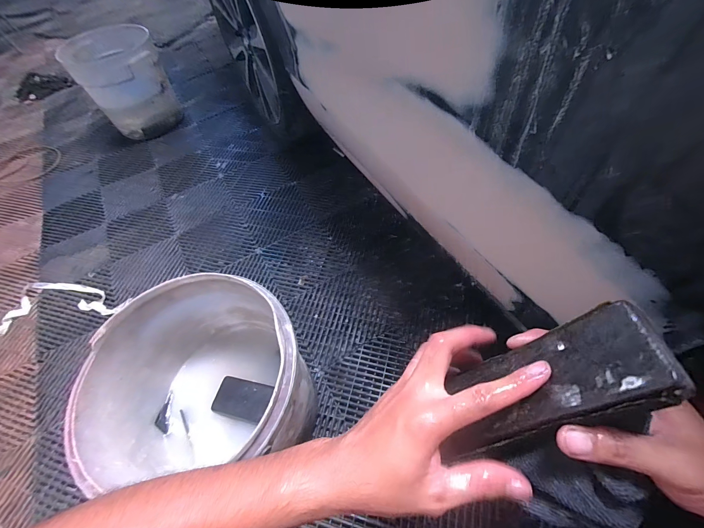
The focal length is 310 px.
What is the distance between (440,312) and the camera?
752 mm

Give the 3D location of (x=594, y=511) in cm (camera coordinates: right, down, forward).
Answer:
(15.8, 16.1, 20.1)

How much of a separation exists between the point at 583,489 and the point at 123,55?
1.64m

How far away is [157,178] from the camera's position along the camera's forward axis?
1081 mm

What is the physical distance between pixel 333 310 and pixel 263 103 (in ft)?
2.52

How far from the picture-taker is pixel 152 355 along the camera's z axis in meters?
0.53

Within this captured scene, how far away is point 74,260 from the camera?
0.90m

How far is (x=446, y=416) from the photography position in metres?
0.21

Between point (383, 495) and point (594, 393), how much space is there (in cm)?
15.0

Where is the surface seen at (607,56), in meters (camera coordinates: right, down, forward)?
(0.165, -0.134, 0.200)

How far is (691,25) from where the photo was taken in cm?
16.3

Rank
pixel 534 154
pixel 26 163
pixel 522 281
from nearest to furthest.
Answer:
pixel 534 154
pixel 522 281
pixel 26 163

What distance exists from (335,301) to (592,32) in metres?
0.67

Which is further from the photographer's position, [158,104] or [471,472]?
[158,104]

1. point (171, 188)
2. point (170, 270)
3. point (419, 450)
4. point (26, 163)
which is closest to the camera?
point (419, 450)

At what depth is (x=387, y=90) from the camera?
1.405ft

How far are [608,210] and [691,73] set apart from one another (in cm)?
10.5

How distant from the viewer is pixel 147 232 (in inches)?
37.74

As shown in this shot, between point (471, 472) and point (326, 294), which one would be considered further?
point (326, 294)

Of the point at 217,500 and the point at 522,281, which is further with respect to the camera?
the point at 522,281

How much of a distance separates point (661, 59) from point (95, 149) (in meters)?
1.56

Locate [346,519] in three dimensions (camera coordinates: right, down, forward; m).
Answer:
(-0.010, 0.452, 0.546)

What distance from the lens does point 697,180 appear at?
193mm
